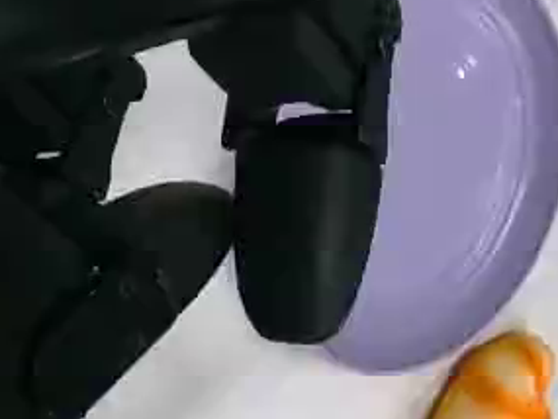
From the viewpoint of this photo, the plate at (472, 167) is thirty-nine centimetres away.
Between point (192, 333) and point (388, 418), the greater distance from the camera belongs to point (388, 418).
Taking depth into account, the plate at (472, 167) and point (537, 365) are twelve centimetres apart.
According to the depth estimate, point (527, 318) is forty-six centimetres from the camera.
